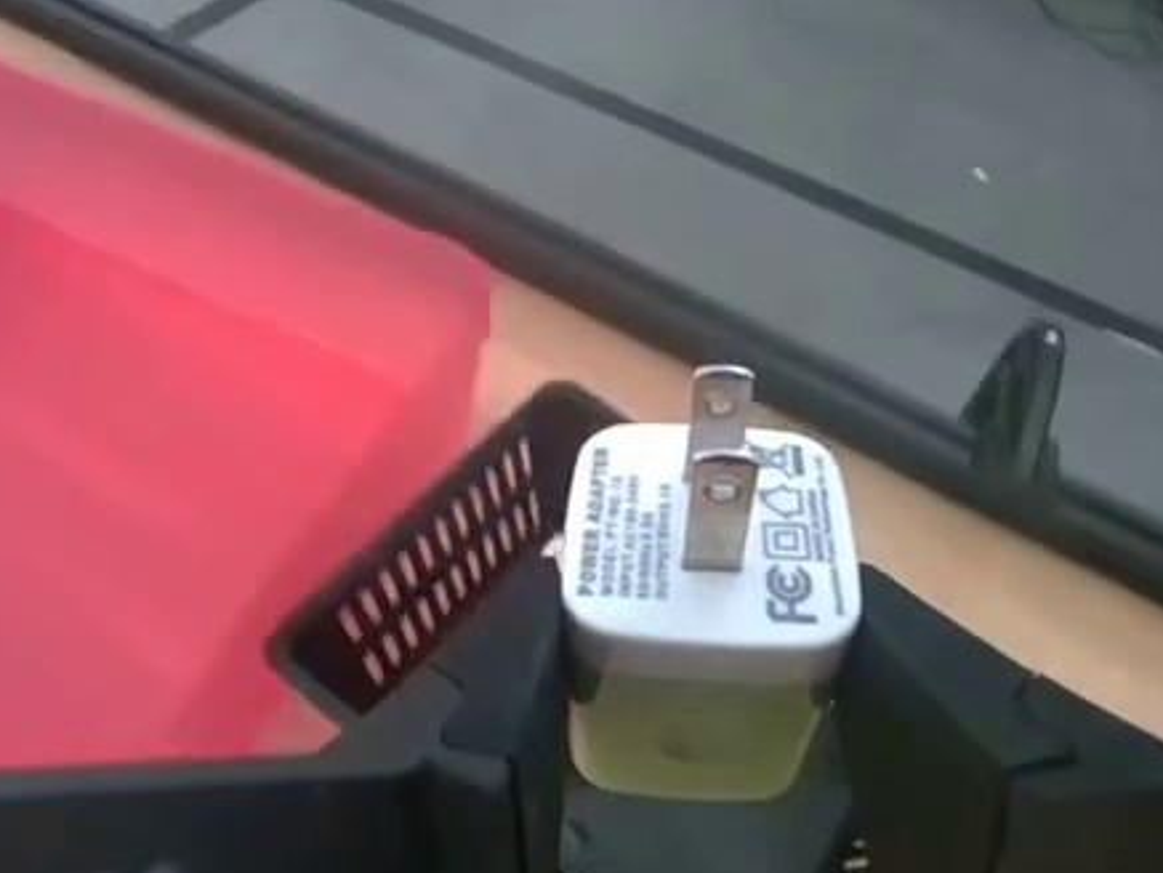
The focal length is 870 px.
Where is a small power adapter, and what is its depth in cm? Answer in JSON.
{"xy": [709, 560], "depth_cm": 9.2}
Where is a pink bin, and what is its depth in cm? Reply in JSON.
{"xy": [123, 347], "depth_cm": 30.2}
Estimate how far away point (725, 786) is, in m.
0.106
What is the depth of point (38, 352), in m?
0.298
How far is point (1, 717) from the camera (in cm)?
23.1
